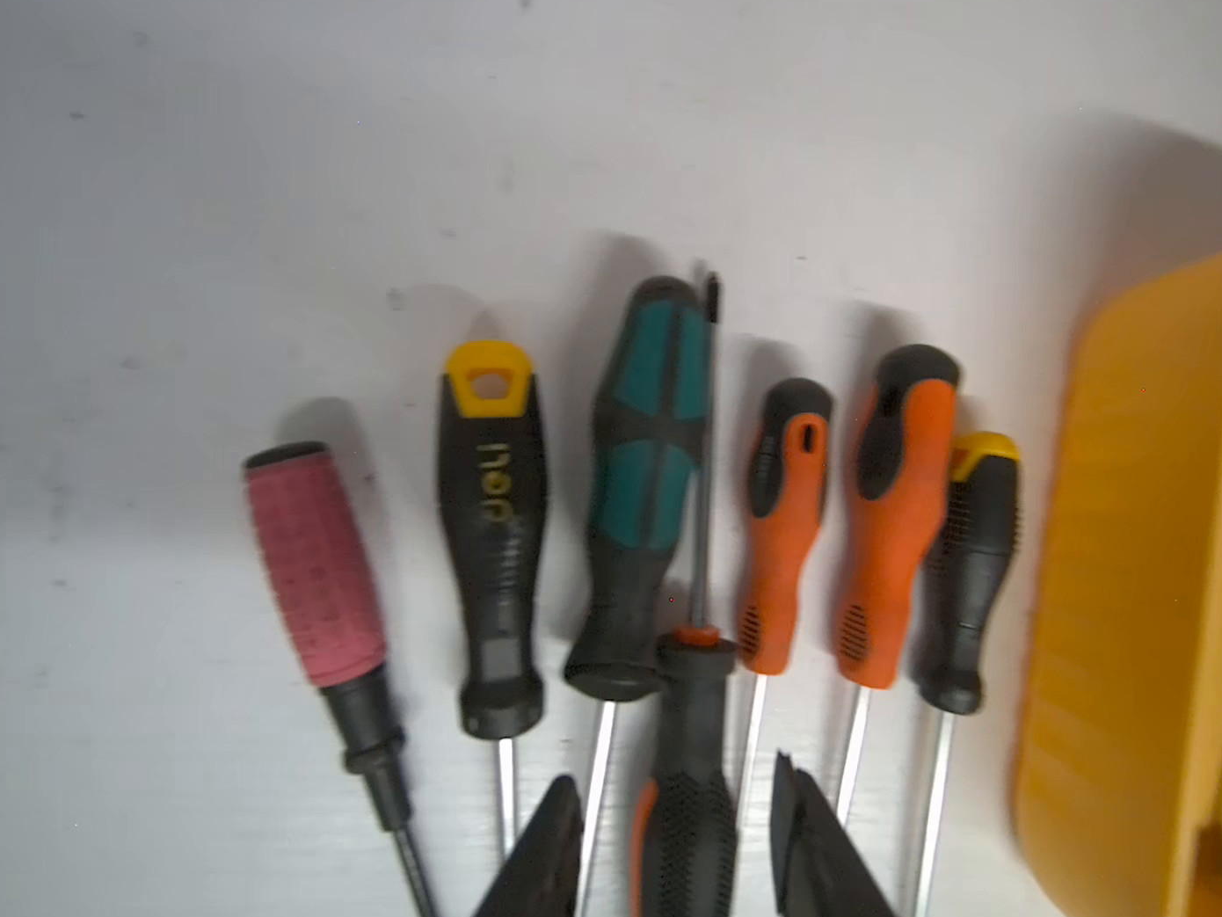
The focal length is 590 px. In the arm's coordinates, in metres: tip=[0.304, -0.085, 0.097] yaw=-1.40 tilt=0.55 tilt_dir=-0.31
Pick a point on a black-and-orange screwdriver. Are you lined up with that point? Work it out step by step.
Black-and-orange screwdriver: at (681, 840)
Where the gripper would land: (614, 675)
Gap right in the picture ≈ 0.018 m
Gap up in the picture ≈ -0.043 m
Picture right, in the arm's axes = (cos(yaw), sin(yaw)) = (cos(-1.40), sin(-1.40)) = (0.170, -0.985)
Picture up, in the arm's axes = (-sin(yaw), cos(yaw)) = (0.985, 0.170)
Move = gap right × picture right + gap up × picture up = 0.018 × (0.170, -0.985) + (-0.043) × (0.985, 0.170) = (-0.039, -0.025) m
Goal = tip + move = (0.304, -0.085) + (-0.039, -0.025) = (0.265, -0.110) m
Distance to move = √((-0.039)² + (-0.025)²) = 0.046 m
Lined up (within 0.02 m)? 0.046 ≥ 0.02, so no
